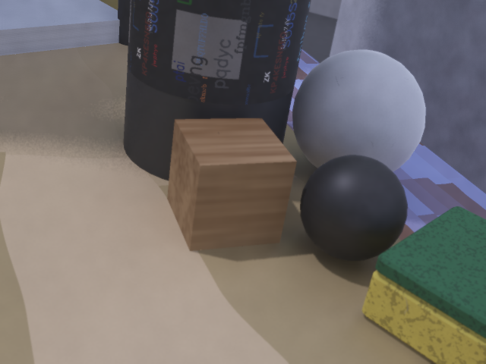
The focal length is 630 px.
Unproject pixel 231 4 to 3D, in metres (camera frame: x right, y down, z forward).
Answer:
(-0.004, -0.066, 0.232)

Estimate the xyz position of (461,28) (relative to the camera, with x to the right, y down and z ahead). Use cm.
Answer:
(24.0, -16.9, 68.6)

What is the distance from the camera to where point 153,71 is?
25.4 cm

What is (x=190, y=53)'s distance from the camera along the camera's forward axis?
24.2cm

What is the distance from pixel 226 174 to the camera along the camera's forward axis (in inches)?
8.61

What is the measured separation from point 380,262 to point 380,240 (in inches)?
0.85

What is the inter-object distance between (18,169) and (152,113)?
0.201ft

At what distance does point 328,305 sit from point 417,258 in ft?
0.115

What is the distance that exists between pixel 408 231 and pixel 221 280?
0.305ft

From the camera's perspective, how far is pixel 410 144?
0.269 meters

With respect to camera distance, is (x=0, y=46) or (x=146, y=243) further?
(x=0, y=46)

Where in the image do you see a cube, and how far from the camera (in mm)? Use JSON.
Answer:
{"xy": [228, 182], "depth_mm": 221}

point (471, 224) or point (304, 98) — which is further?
point (304, 98)

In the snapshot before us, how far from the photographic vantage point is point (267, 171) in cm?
22.4

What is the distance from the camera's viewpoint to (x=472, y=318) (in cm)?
18.2

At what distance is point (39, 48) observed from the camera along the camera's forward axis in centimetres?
38.4

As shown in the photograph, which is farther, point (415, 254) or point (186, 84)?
point (186, 84)

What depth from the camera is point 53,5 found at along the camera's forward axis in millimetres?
418
